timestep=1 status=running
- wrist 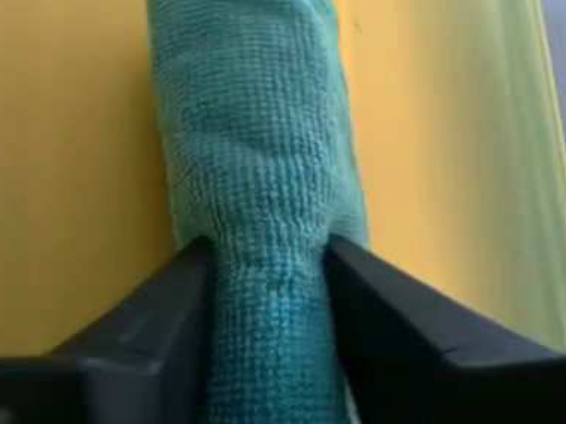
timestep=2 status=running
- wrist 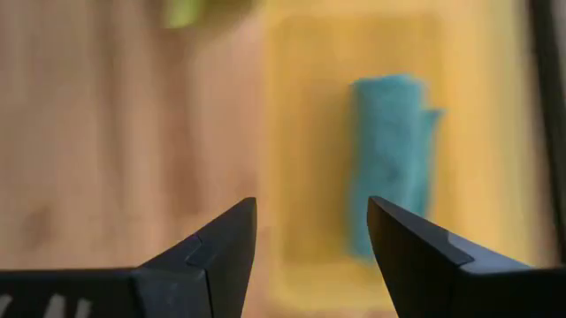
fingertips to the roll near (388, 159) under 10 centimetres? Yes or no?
No.
